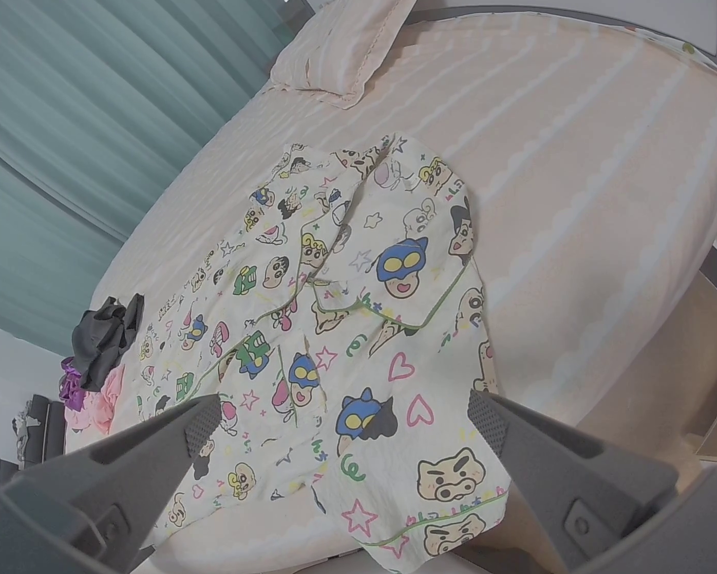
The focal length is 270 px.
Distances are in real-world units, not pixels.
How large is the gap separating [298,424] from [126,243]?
1562mm

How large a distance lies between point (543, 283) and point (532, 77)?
30.9 centimetres

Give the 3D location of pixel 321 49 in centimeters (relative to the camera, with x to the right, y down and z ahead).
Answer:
(-7.4, -53.7, 46.3)

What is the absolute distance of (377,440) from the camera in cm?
18.3

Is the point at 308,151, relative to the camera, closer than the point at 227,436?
No

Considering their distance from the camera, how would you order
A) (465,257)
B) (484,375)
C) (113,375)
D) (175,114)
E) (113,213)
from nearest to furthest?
(484,375), (465,257), (113,375), (175,114), (113,213)

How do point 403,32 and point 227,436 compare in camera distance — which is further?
point 403,32

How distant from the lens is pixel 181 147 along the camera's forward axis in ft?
4.027

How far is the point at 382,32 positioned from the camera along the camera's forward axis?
0.415 metres

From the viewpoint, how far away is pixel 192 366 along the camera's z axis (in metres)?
0.339

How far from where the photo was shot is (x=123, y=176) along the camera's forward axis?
1.134 m

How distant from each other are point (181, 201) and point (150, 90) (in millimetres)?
893

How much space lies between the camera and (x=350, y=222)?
0.307 m

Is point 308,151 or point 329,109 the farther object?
point 329,109

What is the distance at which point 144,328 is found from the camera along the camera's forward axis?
46.1 cm

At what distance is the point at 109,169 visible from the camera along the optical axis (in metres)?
1.064

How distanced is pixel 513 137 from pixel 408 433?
0.309 metres

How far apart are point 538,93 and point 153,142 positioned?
1.746 meters

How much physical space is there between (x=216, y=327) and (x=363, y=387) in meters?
0.248

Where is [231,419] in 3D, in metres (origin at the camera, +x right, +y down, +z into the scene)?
(-0.142, 0.154, 0.267)

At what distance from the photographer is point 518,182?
0.225 meters

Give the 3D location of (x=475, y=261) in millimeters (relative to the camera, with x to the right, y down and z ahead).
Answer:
(100, -21, 217)

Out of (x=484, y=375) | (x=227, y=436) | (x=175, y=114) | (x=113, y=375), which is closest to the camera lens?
(x=484, y=375)
